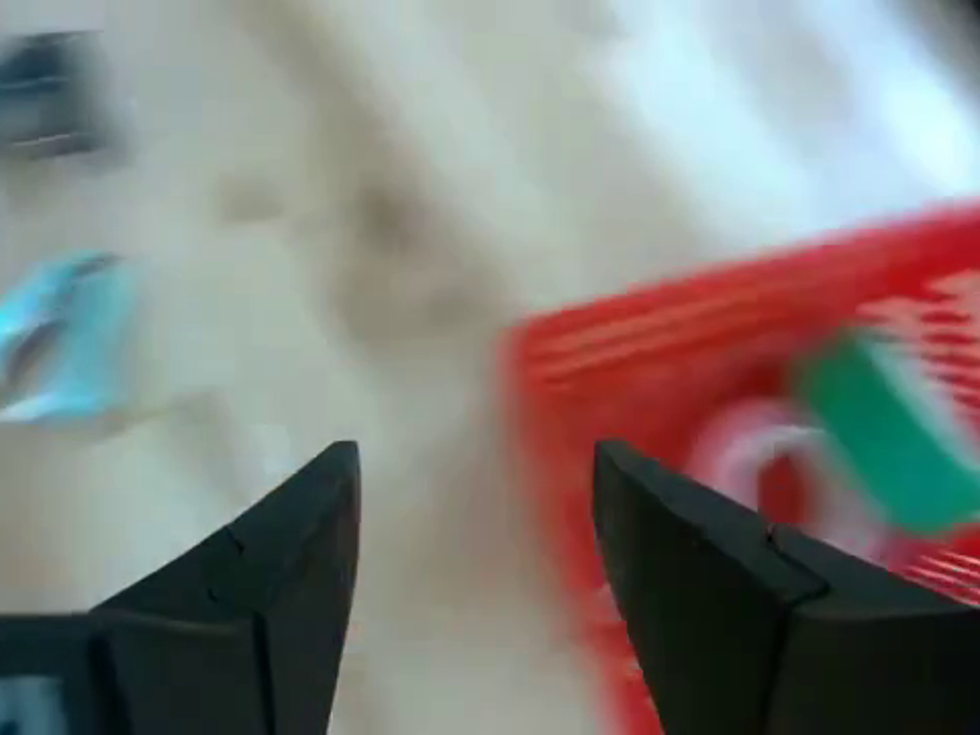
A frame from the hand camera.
Q: In image terms, is the green roll at (899, 433) left of the end effector? True or false?
A: False
Q: What is the projected distance from the fingertips to the green roll at (899, 433) along the approach direction?
A: 7.6 cm
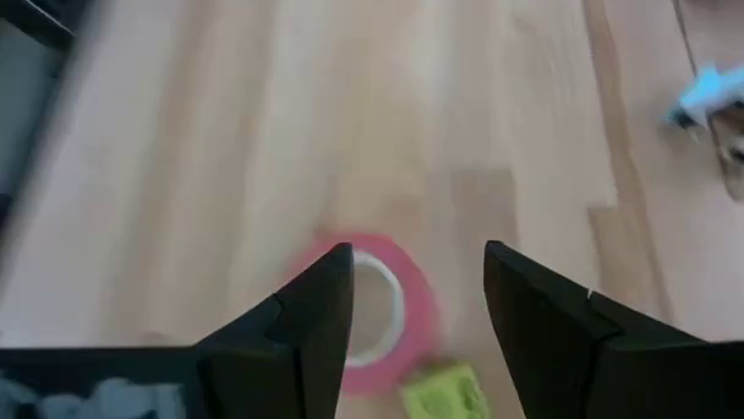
Q: In image terms, is the tape roll at (367, 308) left of the end effector? True or false?
A: True
Q: What is the projected distance from the fingertips to the yellow-green stapler at (441, 392) along the approach direction?
A: 2.0 cm
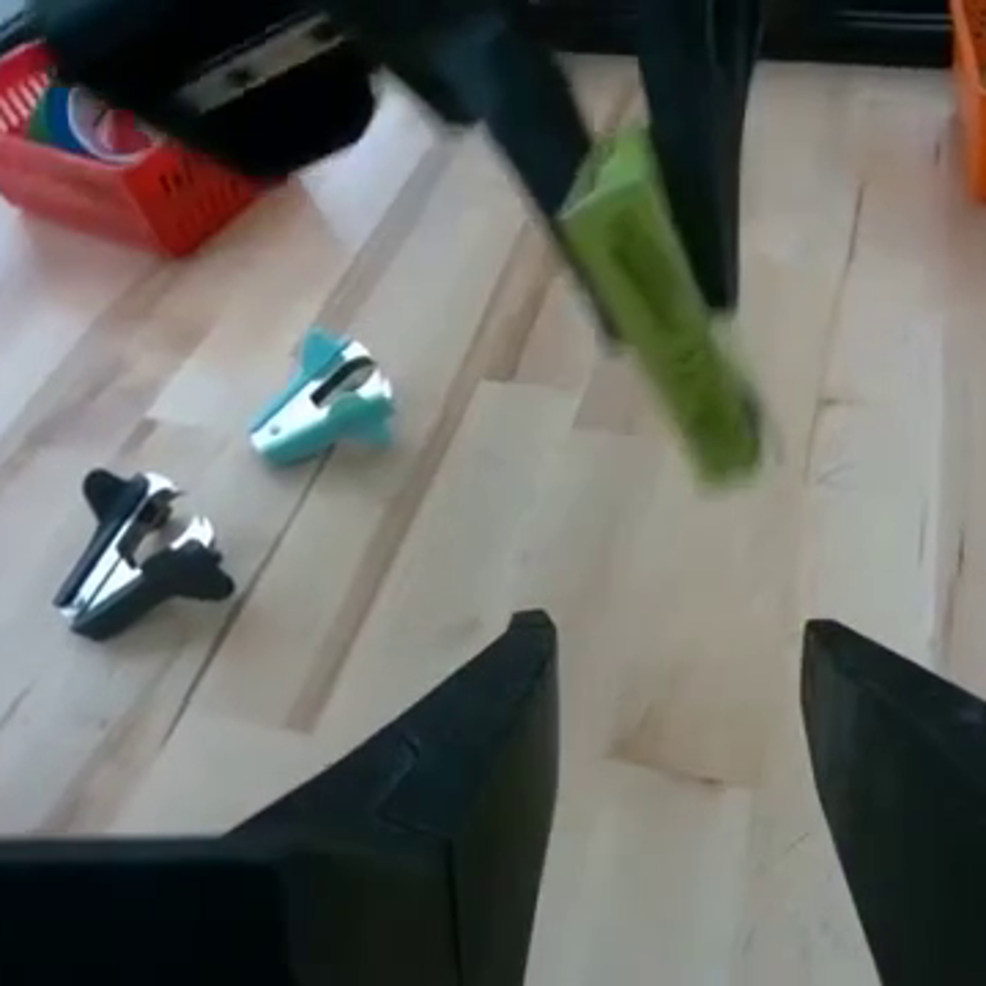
Q: In image terms, is the teal staple remover at (324, 409) left of the end effector? True or false?
A: True
Q: What is the projected distance from the fingertips to the teal staple remover at (324, 409) along the approach direction?
A: 22.2 cm
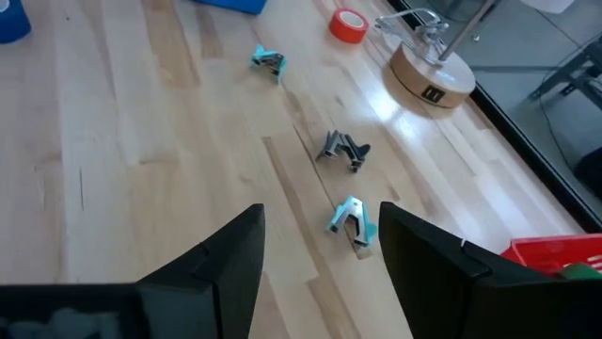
Q: In image terms, is the teal remover at (353, 218) left of the end effector? True or false?
A: False
Q: What is the projected distance from the fingertips to the teal remover at (353, 218) along the approach direction?
A: 16.3 cm
